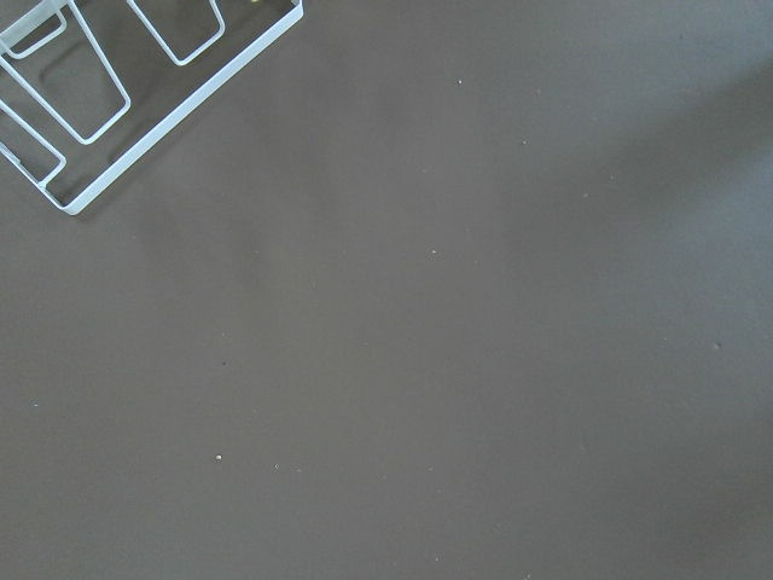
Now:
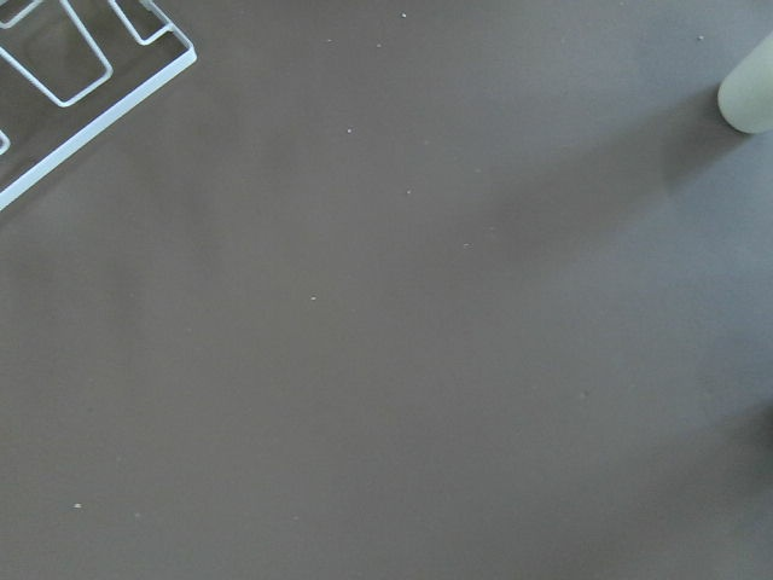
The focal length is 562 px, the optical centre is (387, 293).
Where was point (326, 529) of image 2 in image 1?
[458, 481]
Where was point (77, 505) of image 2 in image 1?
[219, 457]
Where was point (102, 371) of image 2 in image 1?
[231, 327]
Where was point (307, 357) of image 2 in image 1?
[430, 309]
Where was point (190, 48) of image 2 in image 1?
[297, 5]
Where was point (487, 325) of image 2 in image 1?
[610, 275]
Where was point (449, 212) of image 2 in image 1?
[566, 160]
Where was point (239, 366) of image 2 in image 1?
[364, 320]
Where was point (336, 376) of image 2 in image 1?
[460, 328]
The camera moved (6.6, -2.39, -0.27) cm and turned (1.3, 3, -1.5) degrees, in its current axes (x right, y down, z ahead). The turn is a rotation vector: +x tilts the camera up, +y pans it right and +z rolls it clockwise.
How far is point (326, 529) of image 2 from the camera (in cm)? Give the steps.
Same point in image 1: (458, 481)
Lens distortion: small
With the camera's turn undone = (458, 481) rotated by (-1.3, -3, 1.5) degrees = (424, 496)
Shift in x = 424 − 326 = 98 px
Pixels from centre = 424 − 387 = 37 px
Depth = (focal length × move right − pixels from centre × move ahead) / shift = (562 × 6.6 − 37 × (-0.27)) / 98 = (3709.2 − (-9.99)) / 98 = 3719.19 / 98 = 38.0 cm
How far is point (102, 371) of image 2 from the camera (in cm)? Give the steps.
Same point in image 1: (231, 327)
Lens distortion: small
With the camera's turn undone = (231, 327) rotated by (-1.3, -3, 1.5) degrees = (198, 336)
Shift in x = 198 − 102 = 96 px
Pixels from centre = 198 − 387 = -189 px
Depth = (focal length × move right − pixels from centre × move ahead) / shift = (562 × 6.6 − (-189) × (-0.27)) / 96 = (3709.2 − 51.03) / 96 = 3658.17 / 96 = 38.1 cm
